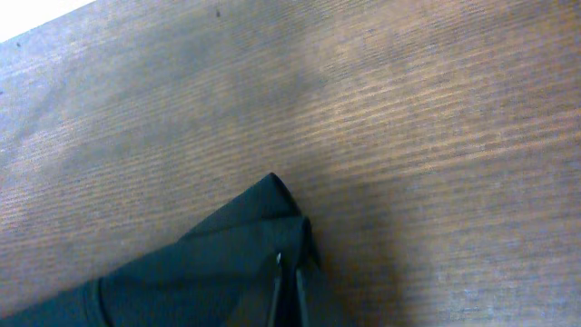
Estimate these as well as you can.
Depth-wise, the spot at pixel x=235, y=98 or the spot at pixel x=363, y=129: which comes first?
The spot at pixel x=363, y=129.
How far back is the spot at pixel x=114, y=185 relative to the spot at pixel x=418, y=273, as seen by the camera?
1.9 inches.
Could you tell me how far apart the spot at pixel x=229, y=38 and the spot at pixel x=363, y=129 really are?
3.2 inches.
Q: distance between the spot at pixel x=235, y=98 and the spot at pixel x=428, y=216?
3.6 inches.
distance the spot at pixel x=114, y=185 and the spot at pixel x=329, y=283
4.4 inches.
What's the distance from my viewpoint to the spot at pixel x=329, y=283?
4.0 inches.
